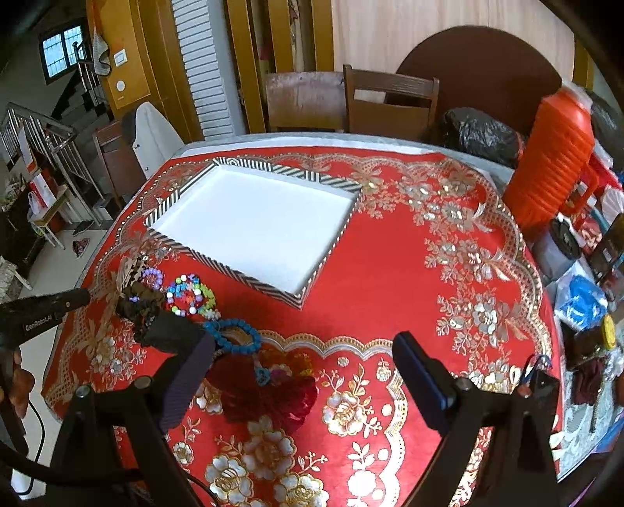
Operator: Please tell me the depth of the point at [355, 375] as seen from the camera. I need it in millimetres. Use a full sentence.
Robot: The camera sees the point at [355, 375] at a depth of 237 millimetres.
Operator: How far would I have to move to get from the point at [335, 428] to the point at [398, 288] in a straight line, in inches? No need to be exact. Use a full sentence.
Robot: Taking depth into account, the point at [335, 428] and the point at [398, 288] are 8 inches apart.
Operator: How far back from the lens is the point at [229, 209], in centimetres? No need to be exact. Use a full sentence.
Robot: The camera sees the point at [229, 209] at a depth of 41 centimetres.
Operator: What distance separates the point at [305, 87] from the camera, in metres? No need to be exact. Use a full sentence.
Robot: Seen from the camera, the point at [305, 87] lies at a depth of 0.80 metres.
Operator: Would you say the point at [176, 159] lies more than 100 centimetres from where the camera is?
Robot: No.
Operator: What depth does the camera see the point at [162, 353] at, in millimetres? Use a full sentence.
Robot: Relative to the camera, the point at [162, 353] sits at a depth of 260 millimetres.
